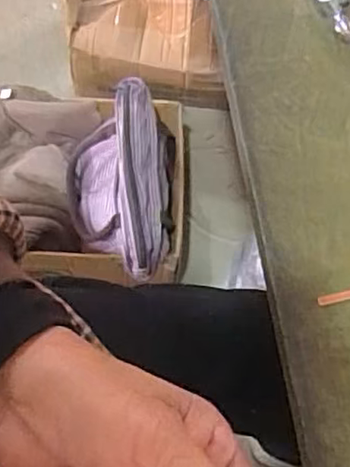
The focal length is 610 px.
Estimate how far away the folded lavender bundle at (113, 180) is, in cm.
89.5
